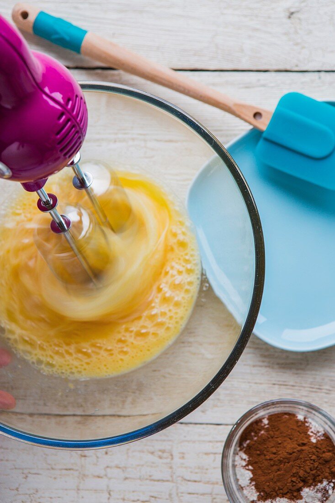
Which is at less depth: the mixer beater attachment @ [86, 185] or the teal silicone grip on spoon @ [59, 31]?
the mixer beater attachment
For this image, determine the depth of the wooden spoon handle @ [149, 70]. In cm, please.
about 57.0 centimeters
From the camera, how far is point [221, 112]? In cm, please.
about 58.5 centimeters
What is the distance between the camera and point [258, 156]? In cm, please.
about 56.3 centimeters
